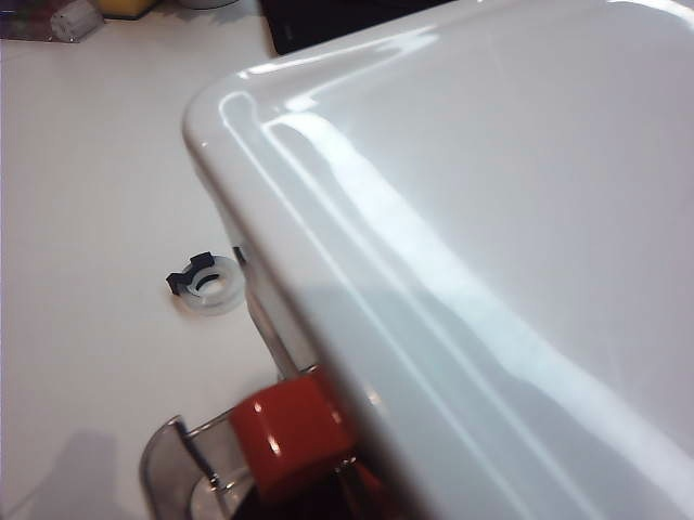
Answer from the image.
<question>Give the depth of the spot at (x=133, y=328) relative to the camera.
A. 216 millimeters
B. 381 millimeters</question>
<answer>B</answer>
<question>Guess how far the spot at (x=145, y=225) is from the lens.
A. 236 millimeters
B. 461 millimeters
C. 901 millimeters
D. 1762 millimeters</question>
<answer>B</answer>
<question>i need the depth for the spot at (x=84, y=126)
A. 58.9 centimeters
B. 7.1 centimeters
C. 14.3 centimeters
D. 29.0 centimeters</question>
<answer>A</answer>
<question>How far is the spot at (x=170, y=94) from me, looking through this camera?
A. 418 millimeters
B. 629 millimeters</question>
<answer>B</answer>
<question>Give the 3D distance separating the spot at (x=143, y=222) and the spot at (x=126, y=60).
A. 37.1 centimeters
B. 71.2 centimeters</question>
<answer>A</answer>
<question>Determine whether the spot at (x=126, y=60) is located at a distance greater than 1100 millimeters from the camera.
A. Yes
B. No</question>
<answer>B</answer>
